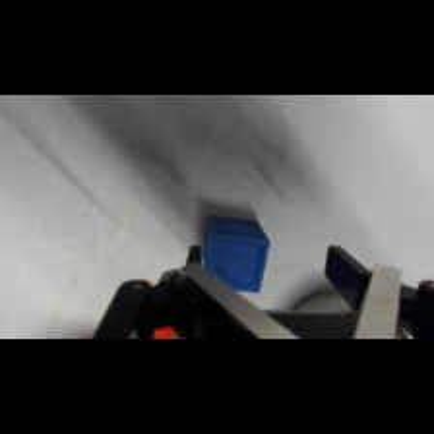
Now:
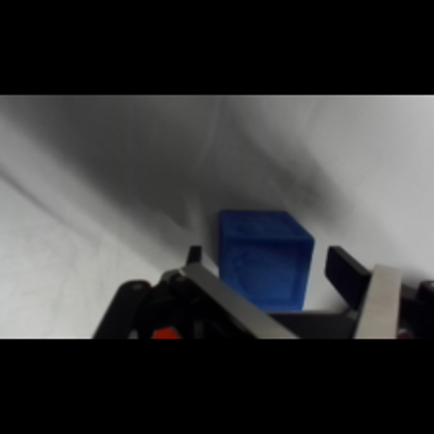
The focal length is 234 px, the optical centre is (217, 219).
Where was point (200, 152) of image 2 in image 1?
[197, 172]
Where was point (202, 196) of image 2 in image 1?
[195, 204]
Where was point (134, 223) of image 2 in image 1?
[143, 220]
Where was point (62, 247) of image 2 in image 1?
[86, 233]
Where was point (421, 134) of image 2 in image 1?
[355, 174]
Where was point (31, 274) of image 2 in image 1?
[59, 252]
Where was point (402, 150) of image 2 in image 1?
[342, 184]
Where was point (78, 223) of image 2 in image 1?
[101, 216]
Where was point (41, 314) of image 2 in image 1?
[62, 285]
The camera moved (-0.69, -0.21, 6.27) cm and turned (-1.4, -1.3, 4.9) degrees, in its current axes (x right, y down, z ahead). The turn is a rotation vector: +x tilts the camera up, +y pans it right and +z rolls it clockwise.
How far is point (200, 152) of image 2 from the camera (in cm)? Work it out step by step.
Same point in image 1: (197, 172)
Lens distortion: small
With the camera's turn undone = (197, 172) rotated by (1.4, 1.3, -4.9) degrees = (198, 168)
Disparity in y = 168 - 152 = 16 px
Pixels from centre = 168 - 219 = -51 px
Depth = (focal length * move down - pixels from centre * move ahead) / disparity = (234 * (-0.21) - (-51) * 6.27) / 16 = (-49.14 - (-319.77)) / 16 = 270.63 / 16 = 16.9 cm
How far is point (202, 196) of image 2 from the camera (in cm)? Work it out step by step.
Same point in image 1: (195, 204)
Lens distortion: small
With the camera's turn undone = (195, 204) rotated by (1.4, 1.3, -4.9) degrees = (199, 200)
Disparity in y = 200 - 196 = 4 px, too small to triangulate
Depth by eye ≈ 17.8 cm
